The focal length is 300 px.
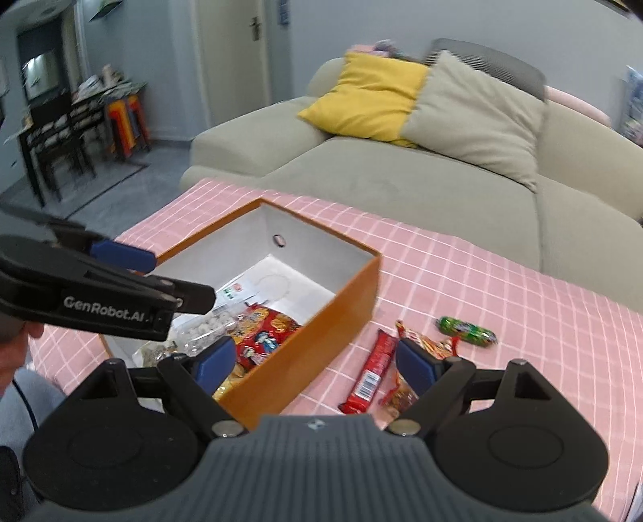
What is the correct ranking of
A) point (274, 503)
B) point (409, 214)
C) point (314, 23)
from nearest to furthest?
point (274, 503) → point (409, 214) → point (314, 23)

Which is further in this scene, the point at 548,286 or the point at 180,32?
the point at 180,32

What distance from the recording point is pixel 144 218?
4.506ft

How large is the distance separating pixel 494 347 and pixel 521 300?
0.120 meters

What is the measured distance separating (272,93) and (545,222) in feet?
8.966

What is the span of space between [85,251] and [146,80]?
8.661ft

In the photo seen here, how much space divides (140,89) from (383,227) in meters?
2.589

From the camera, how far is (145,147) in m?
2.136

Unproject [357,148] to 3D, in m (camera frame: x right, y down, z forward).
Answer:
(0.116, -0.366, 0.842)

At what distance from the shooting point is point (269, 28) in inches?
81.14

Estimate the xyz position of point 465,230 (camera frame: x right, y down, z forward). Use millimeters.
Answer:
(298, -82, 557)

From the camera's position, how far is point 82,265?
0.088 m

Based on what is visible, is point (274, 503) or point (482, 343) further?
point (482, 343)

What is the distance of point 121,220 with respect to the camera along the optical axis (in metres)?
1.381

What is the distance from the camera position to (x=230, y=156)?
79.0 centimetres

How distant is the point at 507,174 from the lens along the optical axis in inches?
27.78

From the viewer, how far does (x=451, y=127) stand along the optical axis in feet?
2.411

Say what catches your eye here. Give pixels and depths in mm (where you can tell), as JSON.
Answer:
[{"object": "table", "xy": [25, 139]}, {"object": "red bar", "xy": [371, 372], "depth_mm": 328}]
